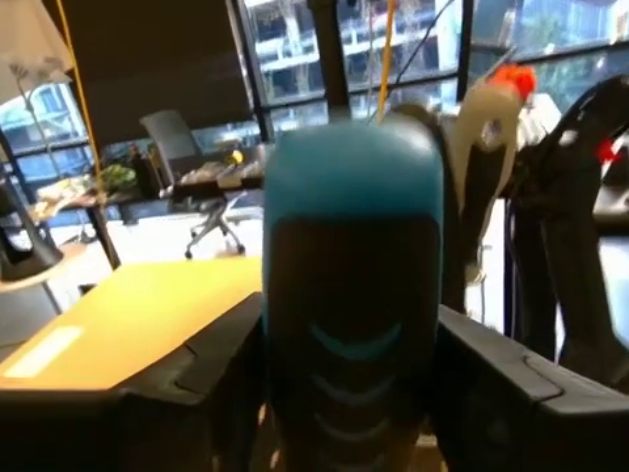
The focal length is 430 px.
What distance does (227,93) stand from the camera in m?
3.15

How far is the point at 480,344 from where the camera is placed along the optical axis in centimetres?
7.6

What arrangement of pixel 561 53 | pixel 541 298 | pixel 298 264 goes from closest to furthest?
pixel 298 264, pixel 541 298, pixel 561 53

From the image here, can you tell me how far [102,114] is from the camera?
3.33 meters

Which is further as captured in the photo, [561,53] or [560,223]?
[561,53]

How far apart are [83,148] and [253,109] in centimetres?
167.0

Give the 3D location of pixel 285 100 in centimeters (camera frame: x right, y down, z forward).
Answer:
(-23.4, -105.1, 329.1)

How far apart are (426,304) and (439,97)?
3.35m

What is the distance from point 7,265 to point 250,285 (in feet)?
4.03

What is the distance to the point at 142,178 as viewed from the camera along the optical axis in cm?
204.2

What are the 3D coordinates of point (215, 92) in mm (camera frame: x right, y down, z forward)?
(-746, -1076, 3149)

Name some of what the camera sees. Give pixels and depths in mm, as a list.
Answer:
- blue-handled screwdriver [354,283]: 76 mm

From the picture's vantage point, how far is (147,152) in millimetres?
2020

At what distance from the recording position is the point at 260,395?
91mm

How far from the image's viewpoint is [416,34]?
2975 millimetres

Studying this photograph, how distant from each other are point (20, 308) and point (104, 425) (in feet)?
11.07

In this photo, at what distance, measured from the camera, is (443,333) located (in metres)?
0.09

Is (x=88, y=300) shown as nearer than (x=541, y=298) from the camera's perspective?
No
